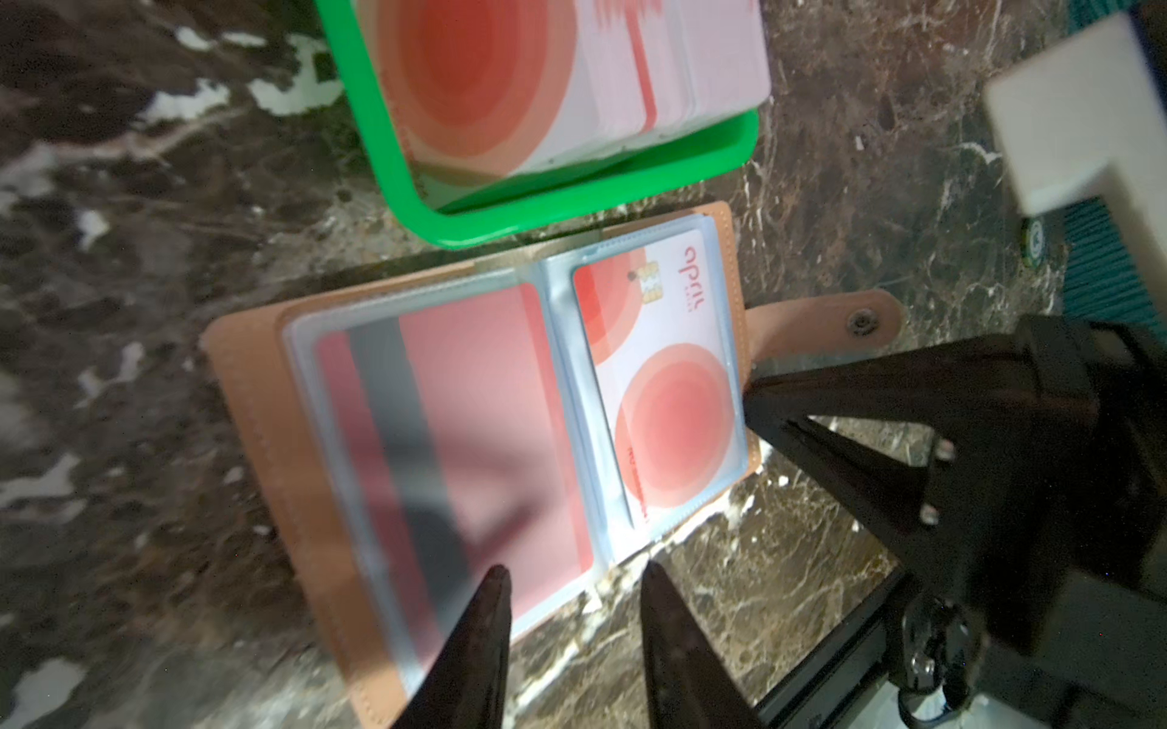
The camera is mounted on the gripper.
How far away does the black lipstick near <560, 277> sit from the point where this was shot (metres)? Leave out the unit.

no black lipstick in view

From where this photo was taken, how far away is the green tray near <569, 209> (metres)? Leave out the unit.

0.084

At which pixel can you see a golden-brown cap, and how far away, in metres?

not in this picture

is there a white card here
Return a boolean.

true

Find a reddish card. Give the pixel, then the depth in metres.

<481, 427>, 0.107 m

